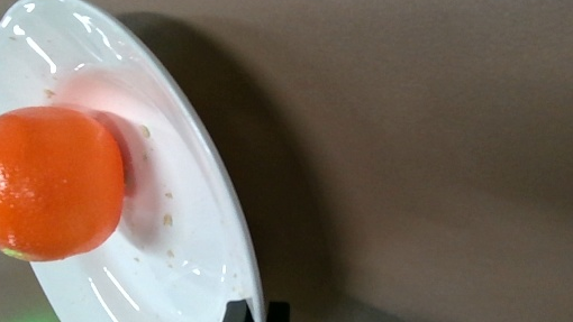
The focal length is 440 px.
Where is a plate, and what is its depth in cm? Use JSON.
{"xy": [170, 270], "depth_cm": 22.0}
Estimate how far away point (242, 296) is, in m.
0.182
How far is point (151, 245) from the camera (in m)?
0.225
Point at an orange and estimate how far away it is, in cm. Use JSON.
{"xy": [51, 182], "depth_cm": 18.5}
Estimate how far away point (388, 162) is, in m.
0.132
